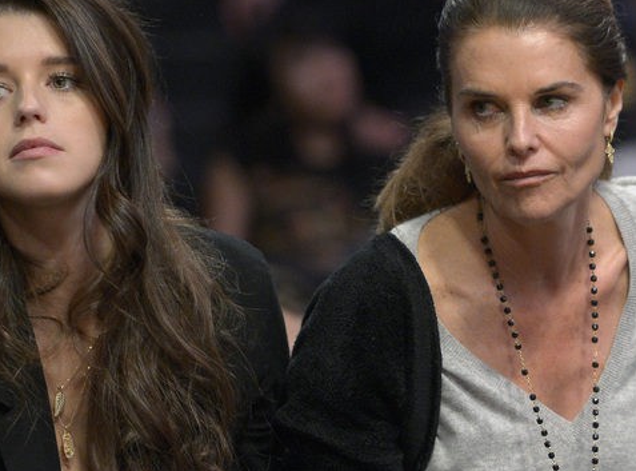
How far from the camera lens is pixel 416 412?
452 cm

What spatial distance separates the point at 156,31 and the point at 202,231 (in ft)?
28.0

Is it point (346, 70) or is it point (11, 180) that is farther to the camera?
point (346, 70)

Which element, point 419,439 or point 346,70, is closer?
point 419,439

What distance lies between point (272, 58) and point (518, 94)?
23.8ft

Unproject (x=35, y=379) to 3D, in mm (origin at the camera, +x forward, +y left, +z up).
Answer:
(4641, 352, -179)

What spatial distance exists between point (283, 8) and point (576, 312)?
24.1ft

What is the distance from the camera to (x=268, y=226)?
11.1 meters

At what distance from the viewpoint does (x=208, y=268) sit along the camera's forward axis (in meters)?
4.96

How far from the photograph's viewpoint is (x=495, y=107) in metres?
4.52

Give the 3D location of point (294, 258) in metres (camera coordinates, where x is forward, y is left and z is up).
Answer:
(10.92, 0.07, -0.07)

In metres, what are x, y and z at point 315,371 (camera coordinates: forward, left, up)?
(4.55, 0.00, -0.17)

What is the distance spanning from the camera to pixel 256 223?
11152mm

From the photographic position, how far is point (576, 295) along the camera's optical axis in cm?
479

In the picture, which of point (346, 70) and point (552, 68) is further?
point (346, 70)

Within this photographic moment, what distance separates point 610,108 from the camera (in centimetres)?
472

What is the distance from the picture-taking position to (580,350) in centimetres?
474

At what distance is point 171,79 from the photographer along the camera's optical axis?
13711mm

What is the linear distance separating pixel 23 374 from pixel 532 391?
63 centimetres

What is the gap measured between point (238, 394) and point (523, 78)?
62 cm

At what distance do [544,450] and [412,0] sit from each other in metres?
7.71
